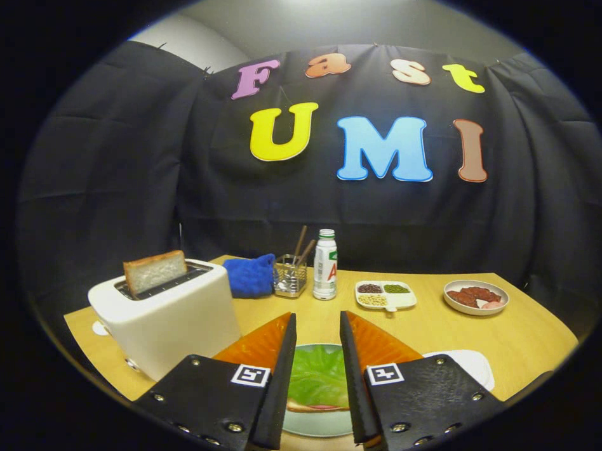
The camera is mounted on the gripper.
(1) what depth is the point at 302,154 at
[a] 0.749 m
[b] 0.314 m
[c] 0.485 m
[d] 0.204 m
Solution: a
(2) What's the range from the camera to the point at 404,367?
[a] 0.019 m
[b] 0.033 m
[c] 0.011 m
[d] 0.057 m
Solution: d
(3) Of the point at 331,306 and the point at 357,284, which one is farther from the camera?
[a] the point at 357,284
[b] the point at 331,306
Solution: a
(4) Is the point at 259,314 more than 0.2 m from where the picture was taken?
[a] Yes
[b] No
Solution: a
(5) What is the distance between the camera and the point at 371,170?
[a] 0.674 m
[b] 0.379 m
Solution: a
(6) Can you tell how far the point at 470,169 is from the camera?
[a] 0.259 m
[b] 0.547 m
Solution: b
